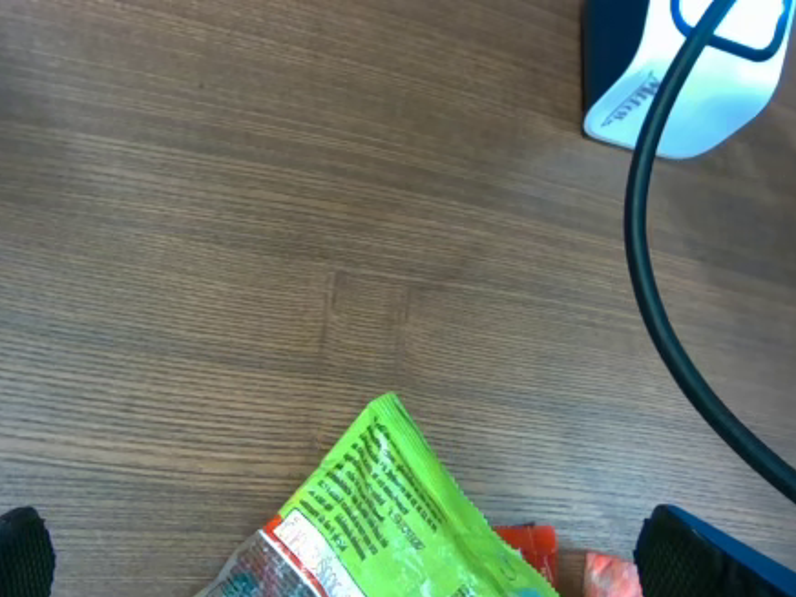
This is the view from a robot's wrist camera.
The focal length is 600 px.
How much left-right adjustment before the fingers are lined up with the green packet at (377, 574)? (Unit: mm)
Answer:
right 11 millimeters
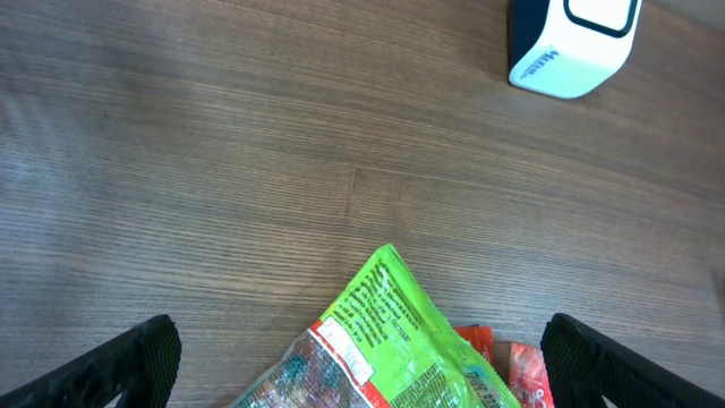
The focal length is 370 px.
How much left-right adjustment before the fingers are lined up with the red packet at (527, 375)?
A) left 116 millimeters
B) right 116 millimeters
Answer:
B) right 116 millimeters
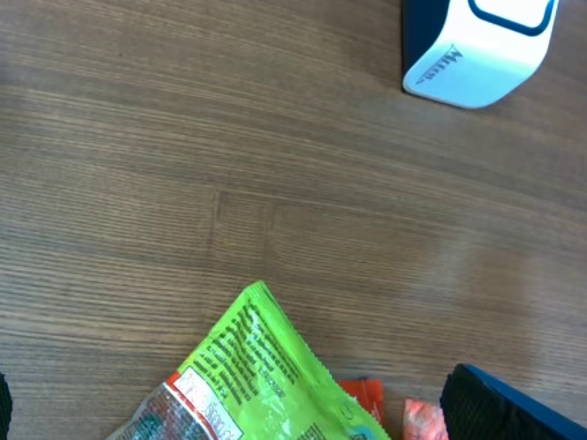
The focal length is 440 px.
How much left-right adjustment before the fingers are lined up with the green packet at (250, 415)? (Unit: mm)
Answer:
right 11 millimeters
